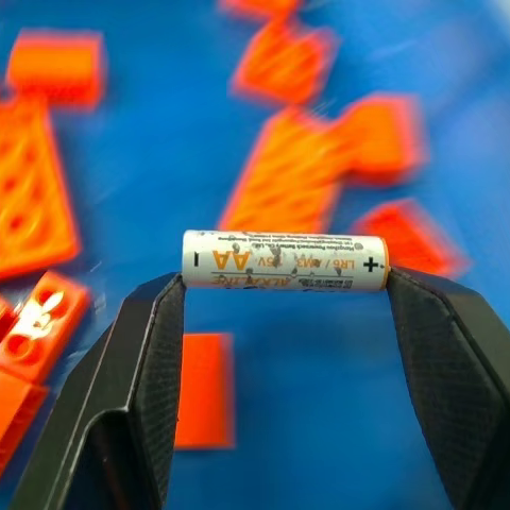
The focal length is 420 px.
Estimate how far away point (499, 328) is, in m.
0.068
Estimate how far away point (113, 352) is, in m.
0.069
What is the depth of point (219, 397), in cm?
10.7
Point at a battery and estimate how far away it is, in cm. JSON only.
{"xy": [284, 260], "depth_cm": 9.7}
